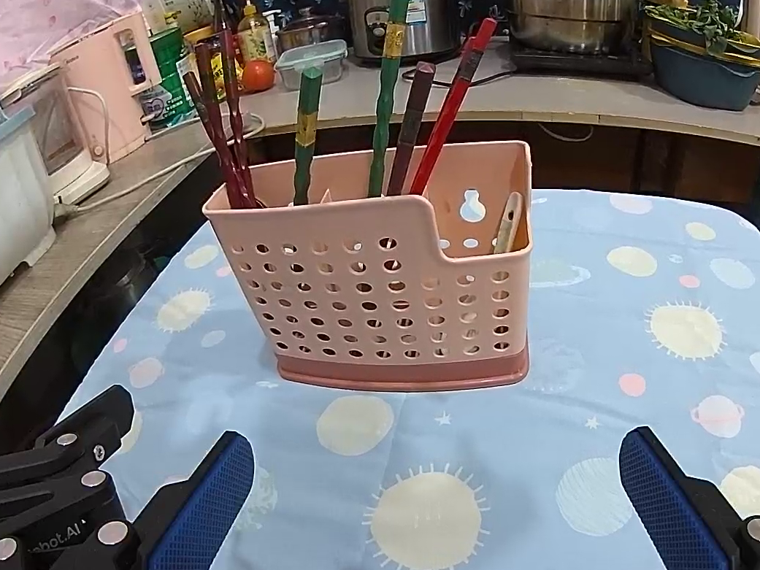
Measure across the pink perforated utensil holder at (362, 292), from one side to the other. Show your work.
True size: about 16.0 cm
Edges: (365, 151), (375, 389)
Size in pixels = sqrt((375 - 365)^2 + (389 - 151)^2) = 238 px
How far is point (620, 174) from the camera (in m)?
0.777
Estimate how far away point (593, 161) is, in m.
0.760
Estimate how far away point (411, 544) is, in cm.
22.9
